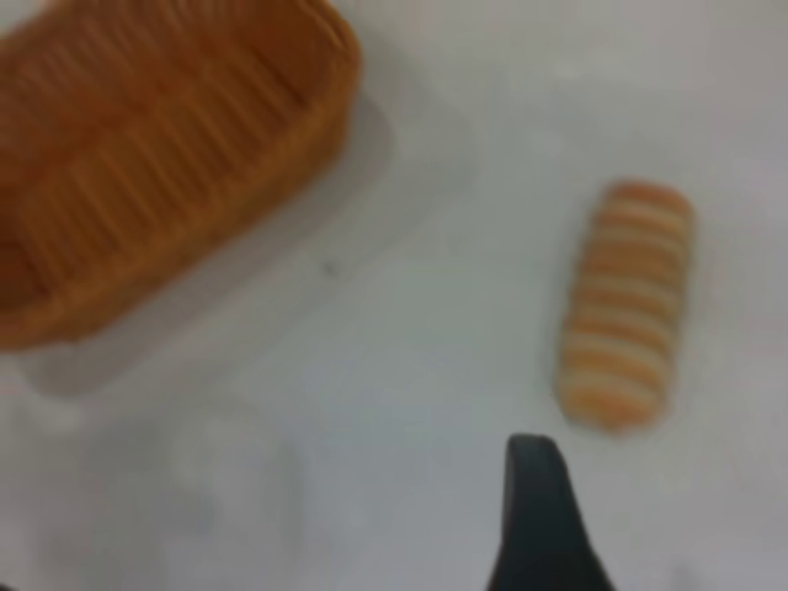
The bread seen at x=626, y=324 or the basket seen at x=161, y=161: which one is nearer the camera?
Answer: the bread
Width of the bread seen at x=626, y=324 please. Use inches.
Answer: 2.3 inches
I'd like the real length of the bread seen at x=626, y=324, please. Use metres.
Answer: 0.141 metres
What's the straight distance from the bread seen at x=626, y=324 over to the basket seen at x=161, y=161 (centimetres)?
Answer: 32.6 centimetres
